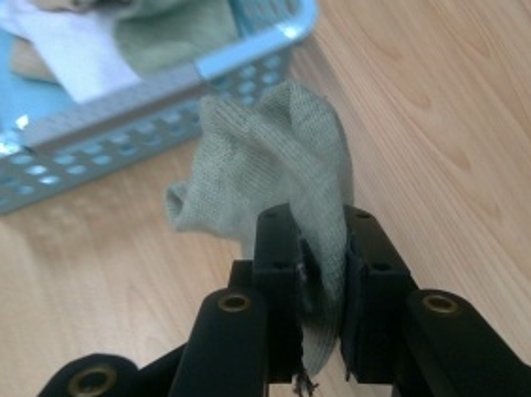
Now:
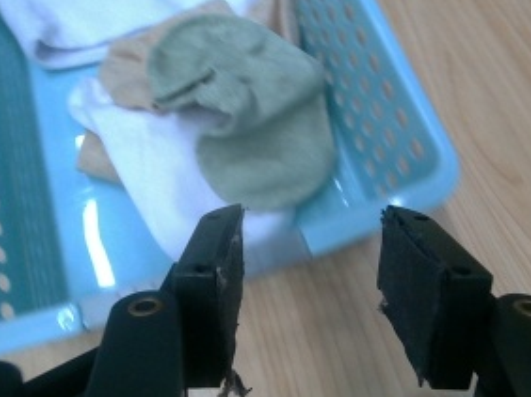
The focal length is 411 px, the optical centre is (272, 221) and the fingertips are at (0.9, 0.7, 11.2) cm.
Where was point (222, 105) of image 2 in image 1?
out of view
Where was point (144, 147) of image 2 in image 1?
[68, 40]
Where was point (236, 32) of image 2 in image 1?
out of view
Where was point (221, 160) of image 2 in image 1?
[137, 46]
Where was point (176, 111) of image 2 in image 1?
[94, 9]
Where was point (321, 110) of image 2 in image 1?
[223, 3]
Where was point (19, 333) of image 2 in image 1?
out of view
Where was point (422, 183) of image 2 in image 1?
[290, 21]
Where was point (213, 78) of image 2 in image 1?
out of view
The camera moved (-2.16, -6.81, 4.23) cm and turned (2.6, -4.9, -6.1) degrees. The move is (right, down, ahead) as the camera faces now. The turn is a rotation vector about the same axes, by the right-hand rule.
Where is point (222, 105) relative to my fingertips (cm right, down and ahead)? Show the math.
In image 1: out of view, so can't triangulate
Depth ≈ 17.5 cm
Right of the camera = (x - centre x) * depth / focal length = (222 - 272) * 17.5 / 411 = -2.1 cm
Down from the camera = (y - centre y) * depth / focal length = (105 - 221) * 17.5 / 411 = -4.9 cm
Offset = (right, down, depth) - fingertips = (-2.1, -4.9, 17.5) - (0.9, 0.7, 11.2) = (-3.0, -5.6, 6.3) cm
Would the fingertips close on that exact spot? no
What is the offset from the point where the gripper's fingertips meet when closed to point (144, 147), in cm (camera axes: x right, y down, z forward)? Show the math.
In image 1: (68, 40)
Lens distortion: small
Corrected for the turn = (68, 40) rotated by (-2.6, 4.9, 6.1) degrees = (131, 50)
Disparity in y = 50 - 147 = -97 px
Pixels from centre = 50 - 221 = -171 px
Depth = (focal length * move down - pixels from centre * move ahead) / disparity = (411 * (-6.81) - (-171) * 4.23) / (-97) = (-2798.91 - (-723.33)) / (-97) = -2075.58 / (-97) = 21.4 cm
Right of the camera = (x - centre x) * depth / focal length = (144 - 272) * 21.4 / 411 = -6.7 cm
Down from the camera = (y - centre y) * depth / focal length = (147 - 221) * 21.4 / 411 = -3.9 cm
Offset = (right, down, depth) - fingertips = (-6.7, -3.9, 21.4) - (0.9, 0.7, 11.2) = (-7.6, -4.6, 10.2) cm
Would the fingertips close on that exact spot? no
